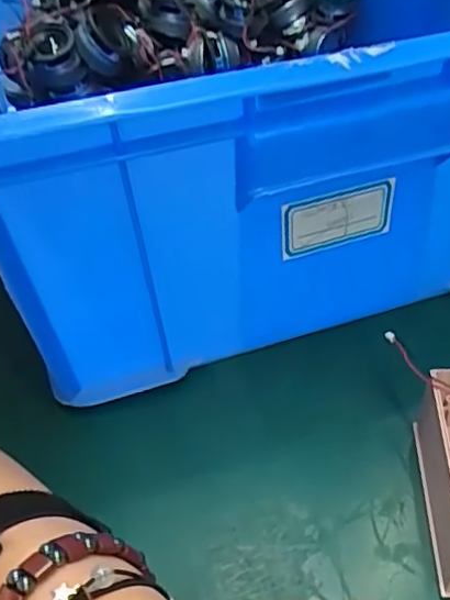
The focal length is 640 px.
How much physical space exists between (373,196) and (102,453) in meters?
0.199

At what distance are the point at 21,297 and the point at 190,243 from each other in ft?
0.281

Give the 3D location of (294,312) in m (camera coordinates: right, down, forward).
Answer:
(0.043, 0.010, 0.389)

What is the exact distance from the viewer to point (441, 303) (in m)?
0.419

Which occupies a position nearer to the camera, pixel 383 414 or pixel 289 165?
pixel 289 165

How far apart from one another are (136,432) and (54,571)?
5.85 inches

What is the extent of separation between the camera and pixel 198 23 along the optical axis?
0.604m

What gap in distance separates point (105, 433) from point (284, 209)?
154mm

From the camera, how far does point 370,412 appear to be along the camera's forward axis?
36.3 centimetres

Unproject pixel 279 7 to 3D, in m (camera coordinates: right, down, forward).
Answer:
(0.048, -0.225, 0.570)

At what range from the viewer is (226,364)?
39.3cm

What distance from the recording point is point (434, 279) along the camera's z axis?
40.2cm

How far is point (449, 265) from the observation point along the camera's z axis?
1.307ft

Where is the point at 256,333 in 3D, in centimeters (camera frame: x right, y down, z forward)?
(2.0, 2.2, 39.4)

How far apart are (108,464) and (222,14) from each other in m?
0.401

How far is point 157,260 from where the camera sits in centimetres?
34.6

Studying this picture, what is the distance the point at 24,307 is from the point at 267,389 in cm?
13.8

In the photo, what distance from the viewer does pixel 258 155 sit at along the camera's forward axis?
0.978ft

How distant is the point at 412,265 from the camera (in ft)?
1.280
